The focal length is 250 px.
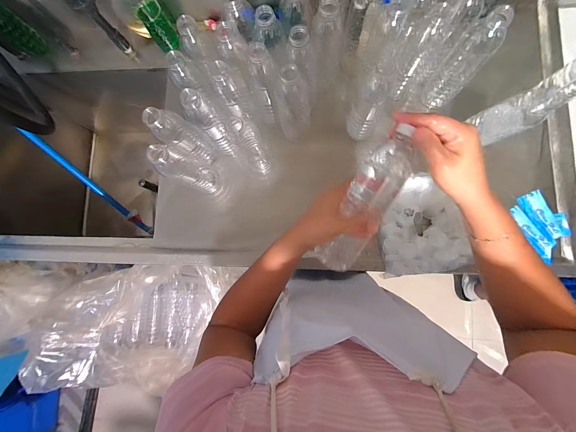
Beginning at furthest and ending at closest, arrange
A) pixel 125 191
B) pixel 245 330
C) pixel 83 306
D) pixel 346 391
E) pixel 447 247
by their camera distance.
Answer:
pixel 125 191 → pixel 83 306 → pixel 447 247 → pixel 245 330 → pixel 346 391

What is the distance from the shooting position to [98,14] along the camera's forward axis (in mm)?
545

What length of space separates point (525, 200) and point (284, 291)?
1.750 feet

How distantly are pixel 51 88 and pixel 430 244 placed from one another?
1.192 m

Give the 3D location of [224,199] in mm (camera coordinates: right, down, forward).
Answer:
(-149, -38, 587)

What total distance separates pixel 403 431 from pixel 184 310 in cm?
82.2

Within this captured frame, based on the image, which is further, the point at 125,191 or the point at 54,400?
the point at 54,400

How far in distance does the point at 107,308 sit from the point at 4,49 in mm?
725

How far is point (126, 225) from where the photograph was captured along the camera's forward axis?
1077 mm

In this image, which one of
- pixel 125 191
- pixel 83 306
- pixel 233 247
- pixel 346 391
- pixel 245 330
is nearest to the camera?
pixel 346 391

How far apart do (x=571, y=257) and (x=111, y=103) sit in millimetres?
1471

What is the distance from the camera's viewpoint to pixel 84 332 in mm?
713

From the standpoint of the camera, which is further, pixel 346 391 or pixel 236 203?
pixel 236 203

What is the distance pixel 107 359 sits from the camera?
74.5 centimetres

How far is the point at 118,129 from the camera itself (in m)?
1.074

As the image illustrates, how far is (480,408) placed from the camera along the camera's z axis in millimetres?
210

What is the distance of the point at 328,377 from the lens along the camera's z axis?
238mm

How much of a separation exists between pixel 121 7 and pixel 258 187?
1.837 ft

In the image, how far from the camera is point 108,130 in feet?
3.443

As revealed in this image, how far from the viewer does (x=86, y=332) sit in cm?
71.3

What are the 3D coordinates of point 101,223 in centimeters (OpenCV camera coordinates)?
(-73.6, 3.1, 99.4)

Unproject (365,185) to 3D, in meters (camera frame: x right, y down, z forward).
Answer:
(0.100, -0.039, 0.323)

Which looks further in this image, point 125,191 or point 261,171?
point 125,191
